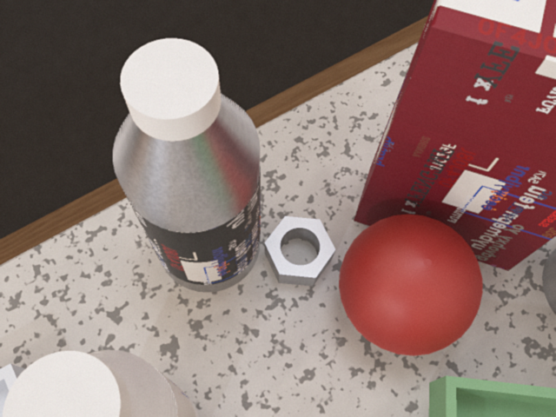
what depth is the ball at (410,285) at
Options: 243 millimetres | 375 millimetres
243 millimetres
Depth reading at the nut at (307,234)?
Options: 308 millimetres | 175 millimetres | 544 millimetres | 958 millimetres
308 millimetres
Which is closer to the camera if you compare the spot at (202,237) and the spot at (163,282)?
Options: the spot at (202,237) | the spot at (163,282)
the spot at (202,237)
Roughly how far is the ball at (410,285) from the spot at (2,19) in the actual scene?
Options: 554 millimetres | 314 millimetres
554 millimetres
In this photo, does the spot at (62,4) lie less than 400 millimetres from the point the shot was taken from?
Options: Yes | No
No
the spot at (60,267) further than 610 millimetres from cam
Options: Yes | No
No
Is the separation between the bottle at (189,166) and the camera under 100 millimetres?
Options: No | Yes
No
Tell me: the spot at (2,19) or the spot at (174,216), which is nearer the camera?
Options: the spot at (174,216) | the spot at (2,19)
the spot at (174,216)
